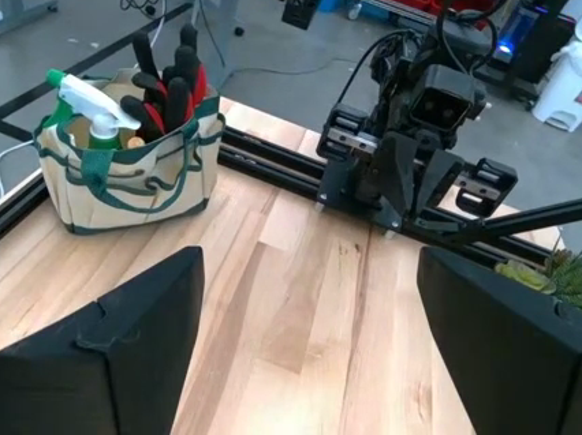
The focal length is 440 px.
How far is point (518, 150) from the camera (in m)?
3.01
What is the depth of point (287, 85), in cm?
282.0
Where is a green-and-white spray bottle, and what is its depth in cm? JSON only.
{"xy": [85, 100], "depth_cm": 42.1}
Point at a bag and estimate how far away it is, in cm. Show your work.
Position in the image: (130, 187)
Edges: (45, 180), (218, 148)
Span in the image = sqrt((218 - 45)^2 + (180 - 148)^2) = 176 px
Physical span: about 18.7 cm
Depth = focal length * physical span / span in the image = 440 * 18.7 / 176 = 46.8 cm
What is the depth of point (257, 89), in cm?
266.9
